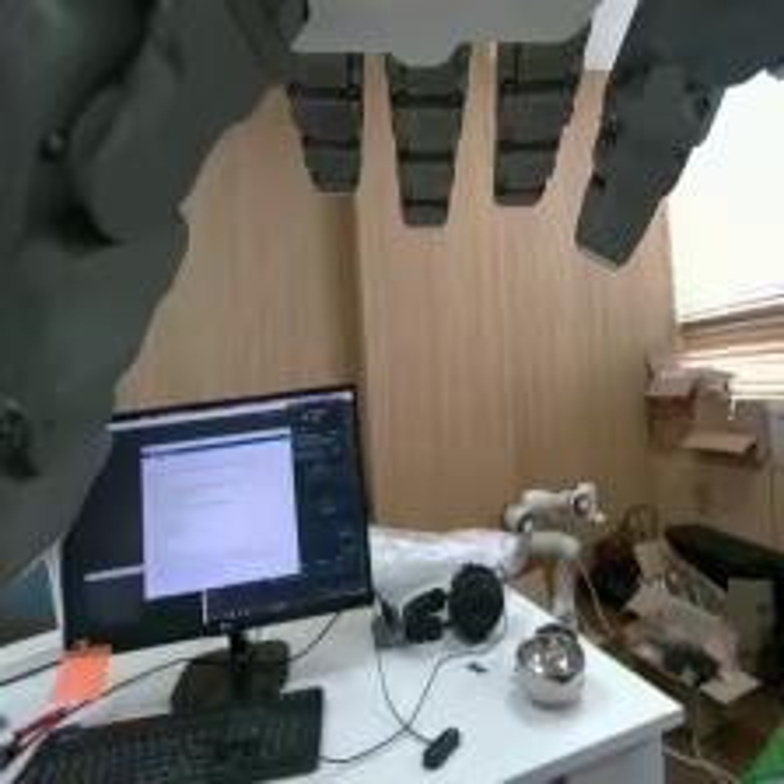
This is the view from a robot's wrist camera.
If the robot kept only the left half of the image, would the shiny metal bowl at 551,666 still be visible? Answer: no
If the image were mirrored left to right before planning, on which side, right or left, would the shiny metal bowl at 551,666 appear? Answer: left
